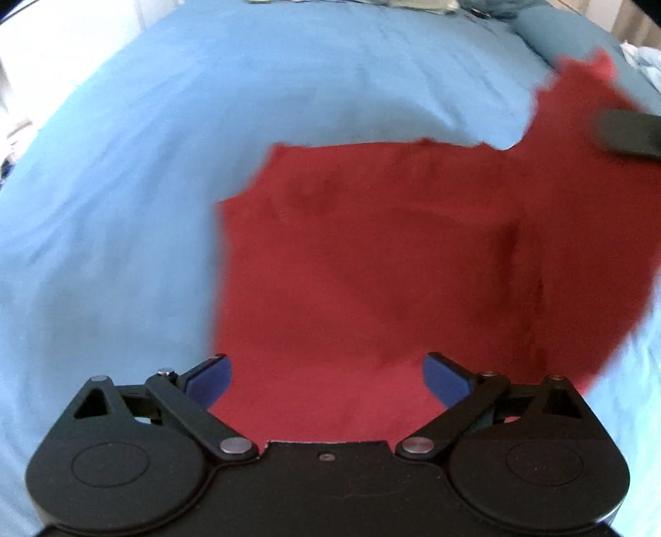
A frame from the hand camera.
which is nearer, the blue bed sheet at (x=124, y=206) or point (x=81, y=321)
point (x=81, y=321)

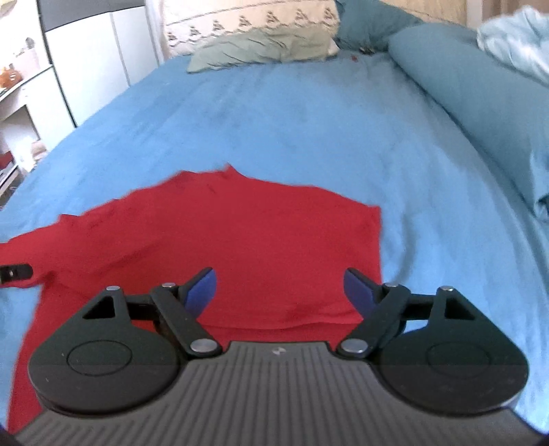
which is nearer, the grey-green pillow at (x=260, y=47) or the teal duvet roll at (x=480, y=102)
teal duvet roll

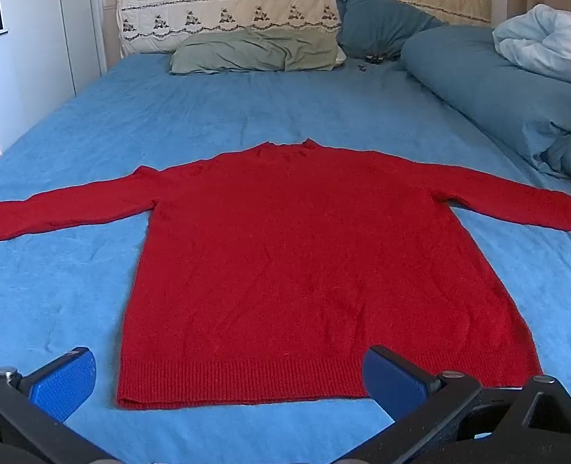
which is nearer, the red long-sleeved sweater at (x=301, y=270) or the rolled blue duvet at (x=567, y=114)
red long-sleeved sweater

